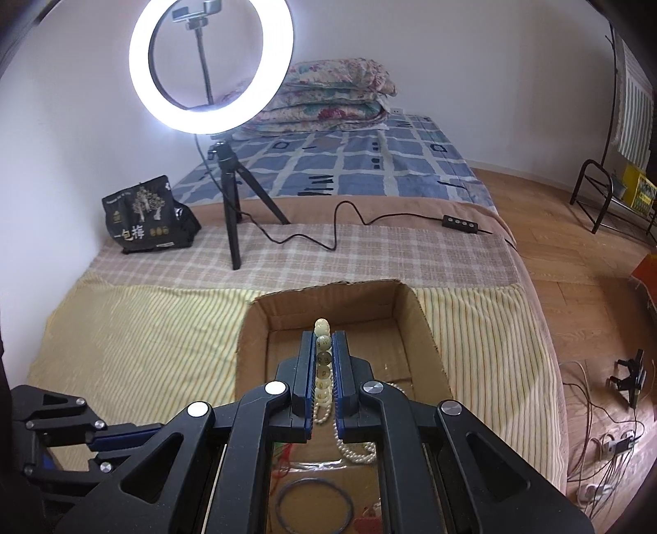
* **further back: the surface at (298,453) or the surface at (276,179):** The surface at (276,179)
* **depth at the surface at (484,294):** 11.5 in
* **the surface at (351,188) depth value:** 22.0 in
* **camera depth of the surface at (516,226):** 35.1 in
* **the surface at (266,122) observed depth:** 36.2 in
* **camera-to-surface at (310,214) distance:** 18.5 in
